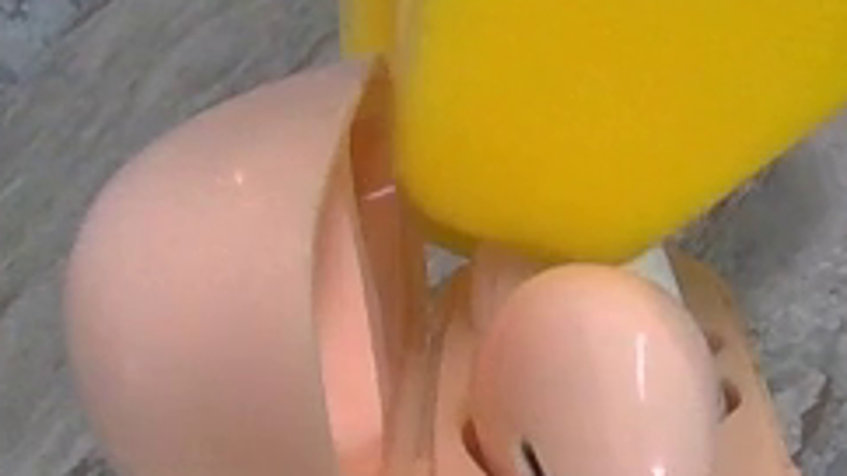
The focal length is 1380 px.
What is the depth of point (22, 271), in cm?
51.0
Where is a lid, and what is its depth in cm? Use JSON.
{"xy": [250, 264], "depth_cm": 6.6}
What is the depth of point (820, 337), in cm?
33.4
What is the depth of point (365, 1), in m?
0.107
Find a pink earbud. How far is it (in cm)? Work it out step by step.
Pixel: (589, 379)
Edge pixels: (470, 407), (719, 407)
Apparent size = 719 - 470 = 249 px
Real size ~ 1.3 cm
Distance from the camera = focal length * real size / apparent size = 1380 * 1.3 / 249 = 7.2 cm
